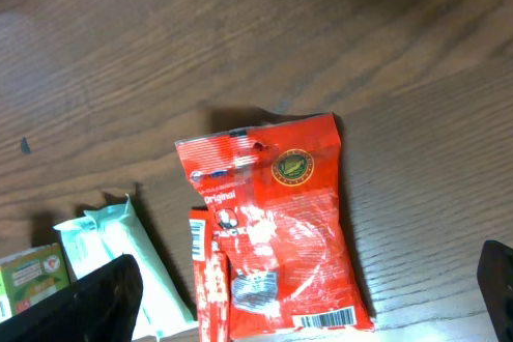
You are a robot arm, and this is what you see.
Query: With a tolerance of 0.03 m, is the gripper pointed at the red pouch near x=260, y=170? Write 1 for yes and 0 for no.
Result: 0
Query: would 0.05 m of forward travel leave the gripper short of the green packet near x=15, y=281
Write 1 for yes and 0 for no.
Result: 1
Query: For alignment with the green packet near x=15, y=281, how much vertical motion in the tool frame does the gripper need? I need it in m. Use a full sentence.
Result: Viewed through the wrist-mounted camera, the green packet near x=15, y=281 is displaced vertically from the gripper's boresight by 0.137 m down.
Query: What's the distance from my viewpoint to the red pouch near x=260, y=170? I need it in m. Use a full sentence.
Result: The red pouch near x=260, y=170 has a depth from the camera of 0.231 m.
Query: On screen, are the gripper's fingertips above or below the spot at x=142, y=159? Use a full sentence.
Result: The gripper's fingertips appear below the spot at x=142, y=159 in the image.
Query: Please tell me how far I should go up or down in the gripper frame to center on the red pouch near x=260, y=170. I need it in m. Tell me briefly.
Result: It's 0.035 m down.
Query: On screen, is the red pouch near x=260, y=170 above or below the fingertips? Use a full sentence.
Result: The red pouch near x=260, y=170 appears above the fingertips in the camera image.
